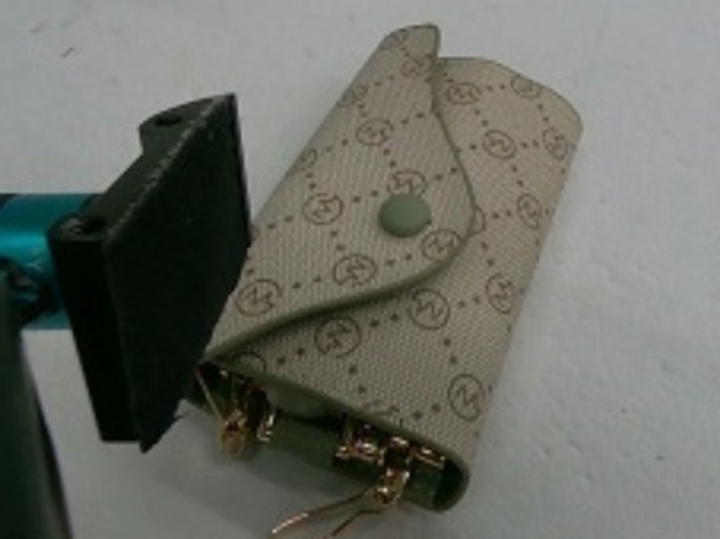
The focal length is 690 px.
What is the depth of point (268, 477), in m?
0.14
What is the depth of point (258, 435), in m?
0.13
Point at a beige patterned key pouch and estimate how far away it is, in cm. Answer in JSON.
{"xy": [347, 372], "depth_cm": 12.6}
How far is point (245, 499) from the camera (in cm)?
13.3
